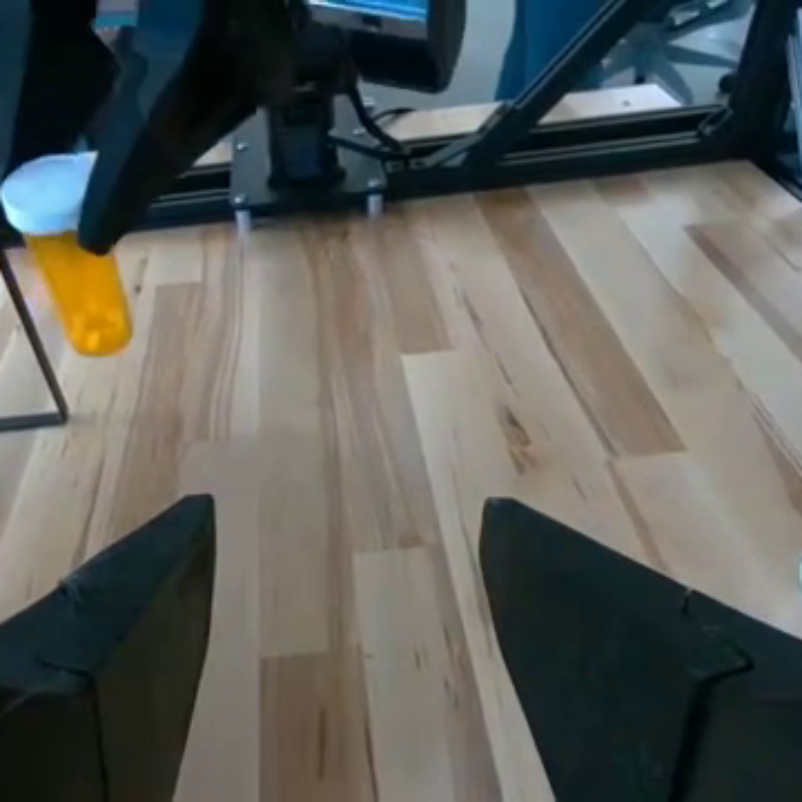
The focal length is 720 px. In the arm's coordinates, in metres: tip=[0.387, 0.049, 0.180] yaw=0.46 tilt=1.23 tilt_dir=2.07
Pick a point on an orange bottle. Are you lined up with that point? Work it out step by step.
Orange bottle: at (90, 301)
Spot straight below the gripper: below the image
Offset right in the image ~ -0.071 m
Offset up in the image ~ 0.107 m
Image right, in the arm's axes = (cos(yaw), sin(yaw)) = (cos(0.46), sin(0.46)) = (0.896, 0.444)
Image up, in the arm's axes = (-sin(yaw), cos(yaw)) = (-0.444, 0.896)
Move = offset right * image right + offset up * image up = -0.071 * (0.896, 0.444) + 0.107 * (-0.444, 0.896) = (-0.111, 0.064) m
Goal = tip + move = (0.387, 0.049) + (-0.111, 0.064) = (0.276, 0.113) m
Distance to move = sqrt((-0.111)**2 + 0.064**2) = 0.128 m
Lined up (within 0.02 m)? 0.128 >= 0.02, so no
